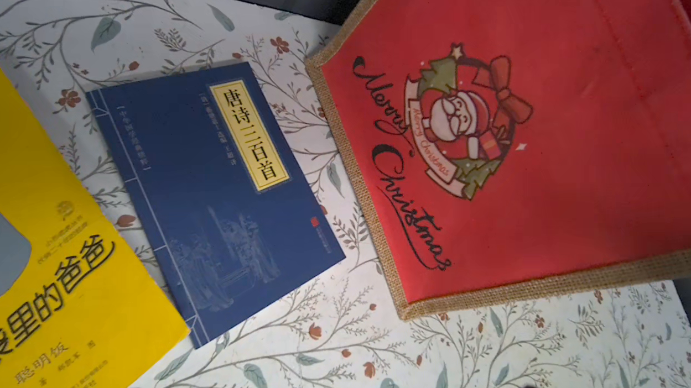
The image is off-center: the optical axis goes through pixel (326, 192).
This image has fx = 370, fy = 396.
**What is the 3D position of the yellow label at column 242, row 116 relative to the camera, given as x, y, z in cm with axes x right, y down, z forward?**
[-7.2, -6.2, 31.4]

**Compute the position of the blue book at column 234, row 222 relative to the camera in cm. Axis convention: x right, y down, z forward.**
[-7.0, 1.9, 28.2]

